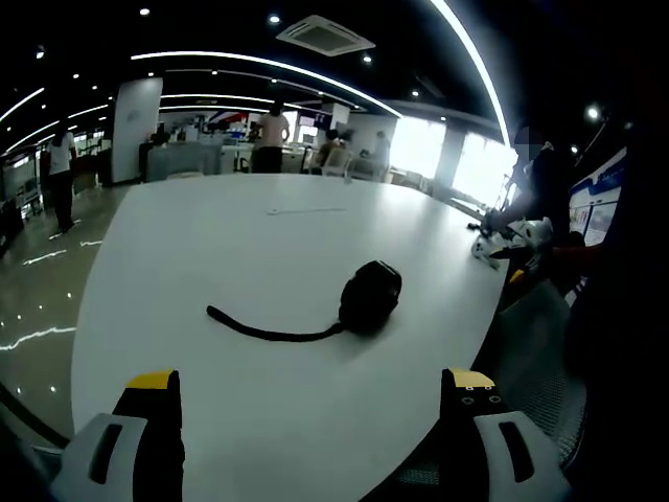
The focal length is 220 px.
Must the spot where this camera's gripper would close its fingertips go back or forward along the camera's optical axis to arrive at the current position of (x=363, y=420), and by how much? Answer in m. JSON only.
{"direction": "forward", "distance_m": 0.065}

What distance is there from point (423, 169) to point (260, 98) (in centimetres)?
470.7

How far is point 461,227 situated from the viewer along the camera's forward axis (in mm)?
1050

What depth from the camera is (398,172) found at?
204.27 inches

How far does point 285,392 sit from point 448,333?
0.274 meters

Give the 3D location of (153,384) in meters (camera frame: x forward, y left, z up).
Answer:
(0.069, 0.078, -0.055)

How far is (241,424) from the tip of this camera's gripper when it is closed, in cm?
12.3

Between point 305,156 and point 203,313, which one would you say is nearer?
point 203,313

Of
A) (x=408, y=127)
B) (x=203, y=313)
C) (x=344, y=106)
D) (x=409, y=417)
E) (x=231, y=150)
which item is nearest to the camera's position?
(x=409, y=417)

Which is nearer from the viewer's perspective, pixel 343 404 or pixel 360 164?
pixel 343 404

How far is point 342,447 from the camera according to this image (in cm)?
15.4

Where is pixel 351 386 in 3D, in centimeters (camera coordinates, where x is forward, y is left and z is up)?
(21.6, -3.2, -13.2)

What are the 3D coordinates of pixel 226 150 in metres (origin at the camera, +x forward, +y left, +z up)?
(2.597, 1.338, 1.600)

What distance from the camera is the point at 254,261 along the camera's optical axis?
0.386 meters

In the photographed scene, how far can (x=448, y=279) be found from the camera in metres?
0.478

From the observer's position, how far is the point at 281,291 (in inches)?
13.08

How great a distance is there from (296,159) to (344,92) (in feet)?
10.292

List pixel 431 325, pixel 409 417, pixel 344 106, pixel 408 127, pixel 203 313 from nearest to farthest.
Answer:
pixel 409 417 < pixel 203 313 < pixel 431 325 < pixel 408 127 < pixel 344 106

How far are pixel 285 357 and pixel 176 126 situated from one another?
6.575 meters

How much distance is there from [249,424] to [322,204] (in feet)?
2.378

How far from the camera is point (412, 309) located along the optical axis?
0.354 metres

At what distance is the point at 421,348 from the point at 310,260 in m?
0.255

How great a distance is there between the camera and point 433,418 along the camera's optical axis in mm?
183

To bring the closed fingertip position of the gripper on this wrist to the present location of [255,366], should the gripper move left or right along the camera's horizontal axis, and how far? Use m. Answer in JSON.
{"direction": "left", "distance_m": 0.076}

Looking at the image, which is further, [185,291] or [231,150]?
[231,150]

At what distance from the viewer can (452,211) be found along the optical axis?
4.776 feet

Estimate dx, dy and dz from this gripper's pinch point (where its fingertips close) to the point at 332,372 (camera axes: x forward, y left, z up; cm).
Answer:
(11.2, -0.8, -6.2)
